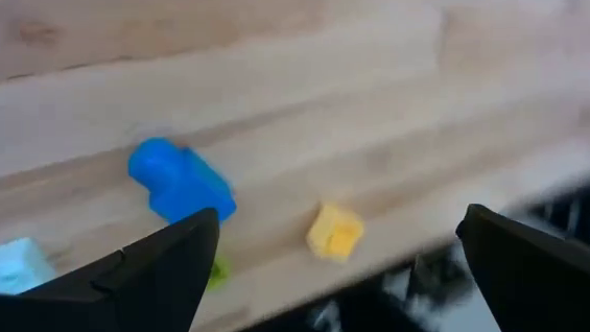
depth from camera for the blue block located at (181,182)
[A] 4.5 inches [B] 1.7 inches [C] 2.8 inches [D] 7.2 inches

[D] 7.2 inches

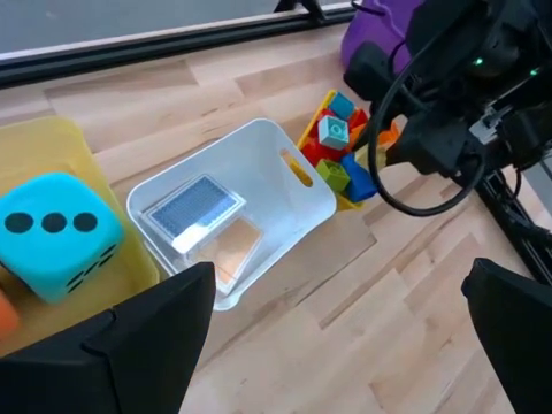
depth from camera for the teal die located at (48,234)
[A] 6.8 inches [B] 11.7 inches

[B] 11.7 inches

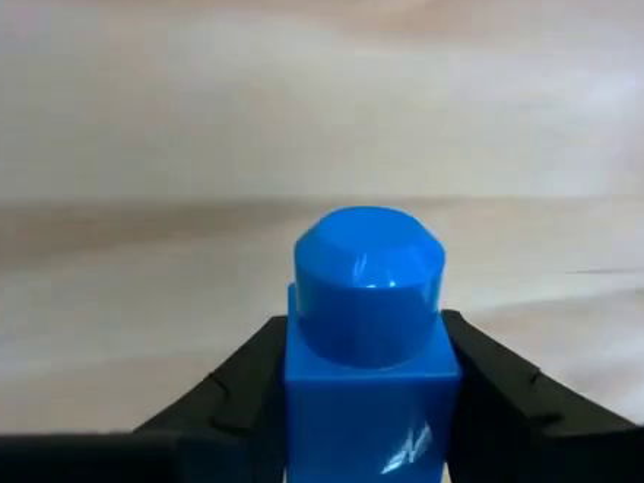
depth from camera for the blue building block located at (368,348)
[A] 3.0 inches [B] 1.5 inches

[A] 3.0 inches

